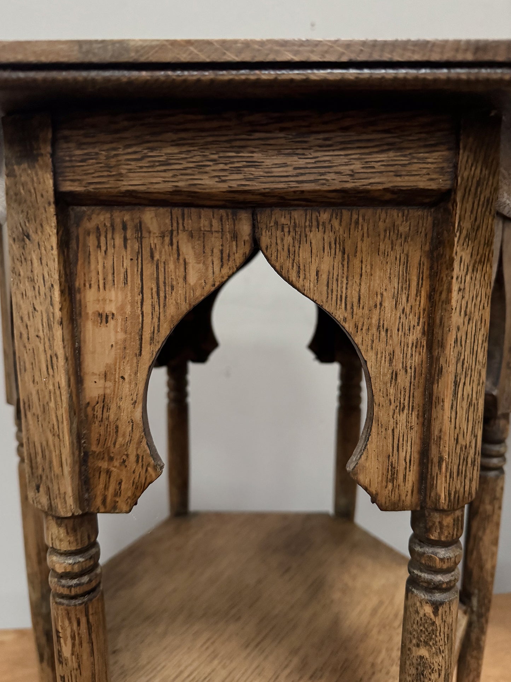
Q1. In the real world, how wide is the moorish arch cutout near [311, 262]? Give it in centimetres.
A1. 17 cm.

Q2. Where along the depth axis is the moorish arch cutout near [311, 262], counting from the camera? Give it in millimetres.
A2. 399 mm.

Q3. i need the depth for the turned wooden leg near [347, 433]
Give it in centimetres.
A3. 76 cm.

